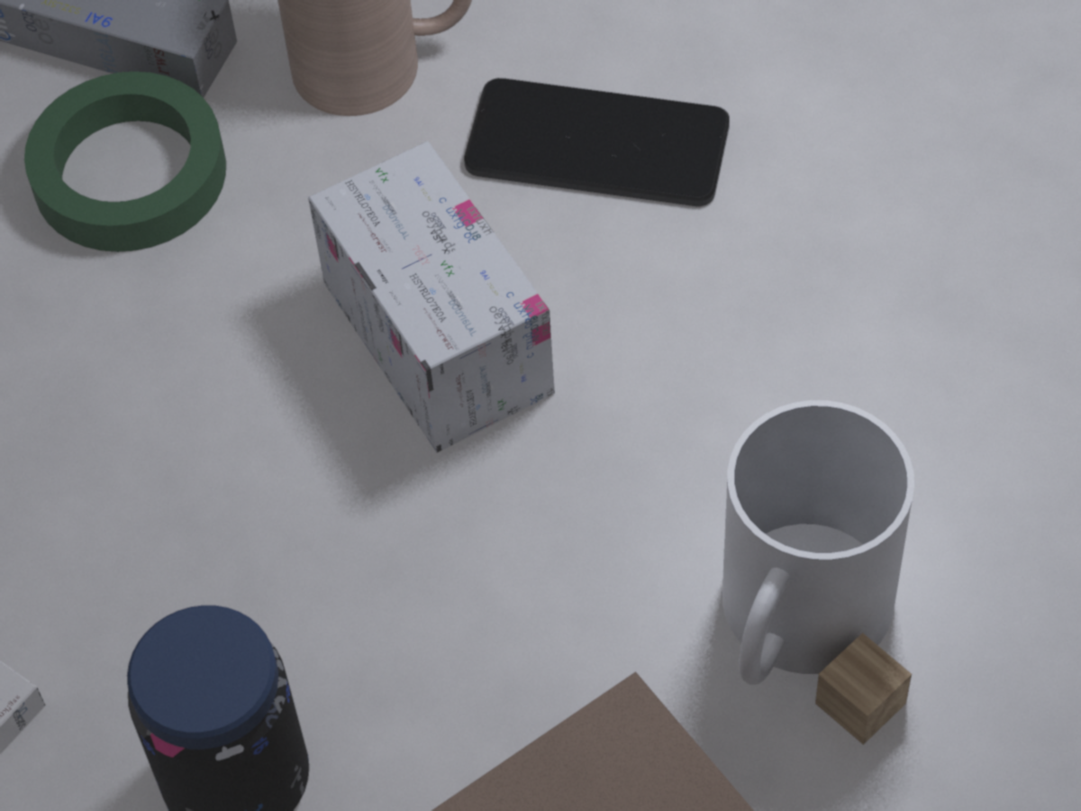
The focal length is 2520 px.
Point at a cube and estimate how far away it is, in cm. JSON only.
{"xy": [863, 688], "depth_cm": 118.7}
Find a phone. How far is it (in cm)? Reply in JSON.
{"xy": [597, 141], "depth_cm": 140.2}
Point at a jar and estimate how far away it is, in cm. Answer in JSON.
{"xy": [216, 714], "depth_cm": 110.1}
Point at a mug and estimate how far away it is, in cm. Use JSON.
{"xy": [814, 506], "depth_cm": 125.4}
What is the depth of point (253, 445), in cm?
131.1
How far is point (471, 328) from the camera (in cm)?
125.2
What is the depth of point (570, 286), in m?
1.36
